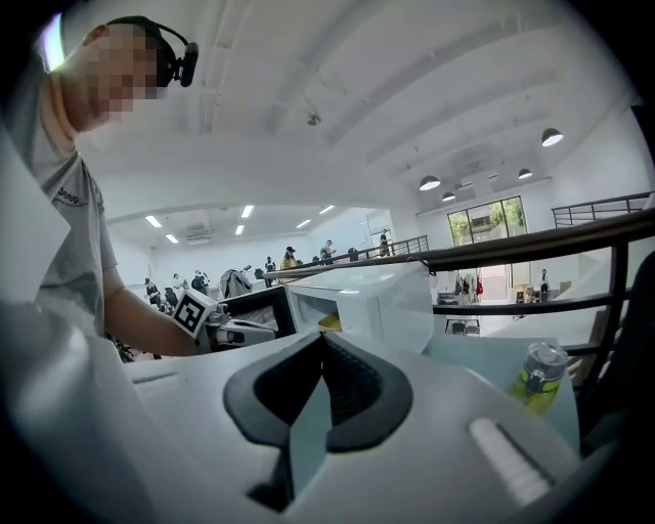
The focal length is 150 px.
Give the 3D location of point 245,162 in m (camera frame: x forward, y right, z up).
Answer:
(2.283, -1.349, 1.625)

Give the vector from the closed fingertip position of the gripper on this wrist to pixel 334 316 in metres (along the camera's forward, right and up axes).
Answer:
(0.492, 0.051, -0.192)

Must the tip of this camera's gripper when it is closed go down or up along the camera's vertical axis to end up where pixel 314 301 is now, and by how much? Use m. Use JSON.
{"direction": "down", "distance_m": 0.150}

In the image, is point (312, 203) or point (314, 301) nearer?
point (314, 301)

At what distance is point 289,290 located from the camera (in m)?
0.596

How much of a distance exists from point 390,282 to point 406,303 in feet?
0.247

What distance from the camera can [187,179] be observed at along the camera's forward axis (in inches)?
67.79

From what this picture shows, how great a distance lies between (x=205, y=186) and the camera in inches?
74.41

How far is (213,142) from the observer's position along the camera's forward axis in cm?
191.6

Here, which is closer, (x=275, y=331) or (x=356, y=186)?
(x=275, y=331)

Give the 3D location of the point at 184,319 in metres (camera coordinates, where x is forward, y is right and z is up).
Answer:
(0.205, -0.240, -0.111)

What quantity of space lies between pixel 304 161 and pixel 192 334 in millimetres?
3565

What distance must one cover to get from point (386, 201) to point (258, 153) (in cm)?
399.9

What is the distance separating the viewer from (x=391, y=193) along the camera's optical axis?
4.977 meters

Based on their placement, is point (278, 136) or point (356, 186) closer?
point (278, 136)

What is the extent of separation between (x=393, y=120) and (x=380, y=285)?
4178 mm

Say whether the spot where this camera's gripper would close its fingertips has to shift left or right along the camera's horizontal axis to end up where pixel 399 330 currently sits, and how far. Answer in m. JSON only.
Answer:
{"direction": "right", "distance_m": 0.169}

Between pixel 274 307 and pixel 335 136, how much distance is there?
155.28 inches

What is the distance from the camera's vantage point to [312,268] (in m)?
1.134

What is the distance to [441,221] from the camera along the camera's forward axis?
5.727 metres

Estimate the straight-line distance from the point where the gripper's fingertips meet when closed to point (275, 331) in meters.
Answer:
0.559

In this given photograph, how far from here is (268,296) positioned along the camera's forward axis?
0.571m

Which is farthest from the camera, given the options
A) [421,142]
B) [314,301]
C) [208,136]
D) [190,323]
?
[421,142]

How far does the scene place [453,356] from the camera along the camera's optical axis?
0.996 ft

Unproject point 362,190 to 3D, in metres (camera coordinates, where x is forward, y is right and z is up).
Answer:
(4.065, 1.106, 1.817)

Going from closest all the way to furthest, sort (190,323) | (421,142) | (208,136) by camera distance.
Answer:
(190,323) < (208,136) < (421,142)

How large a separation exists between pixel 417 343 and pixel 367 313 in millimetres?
241
